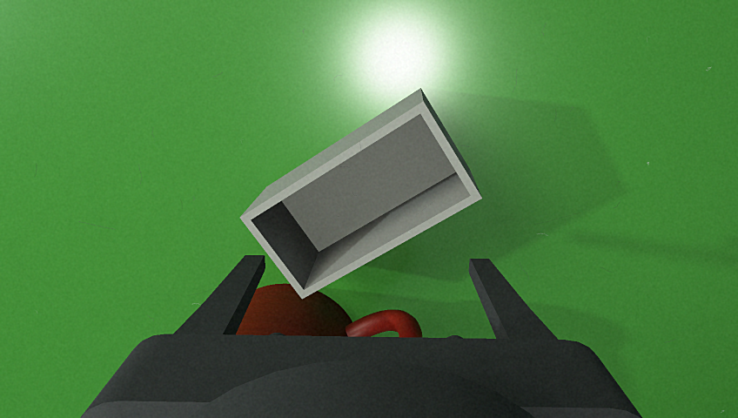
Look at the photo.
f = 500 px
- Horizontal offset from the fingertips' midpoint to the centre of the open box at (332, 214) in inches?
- ~0.4 in
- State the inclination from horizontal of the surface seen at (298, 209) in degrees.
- ~0°
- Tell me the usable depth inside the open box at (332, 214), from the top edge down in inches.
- ~1.5 in
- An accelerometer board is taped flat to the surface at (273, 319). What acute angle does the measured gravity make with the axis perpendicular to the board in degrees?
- ~83°
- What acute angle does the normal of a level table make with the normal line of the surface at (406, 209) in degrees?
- ~90°
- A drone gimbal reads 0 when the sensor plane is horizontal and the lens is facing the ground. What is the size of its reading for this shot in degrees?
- ~20°
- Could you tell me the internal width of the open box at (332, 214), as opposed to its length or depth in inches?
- ~1.5 in
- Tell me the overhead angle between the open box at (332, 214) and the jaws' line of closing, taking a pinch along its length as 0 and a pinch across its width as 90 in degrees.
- ~34°
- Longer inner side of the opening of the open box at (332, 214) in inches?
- ~3.1 in
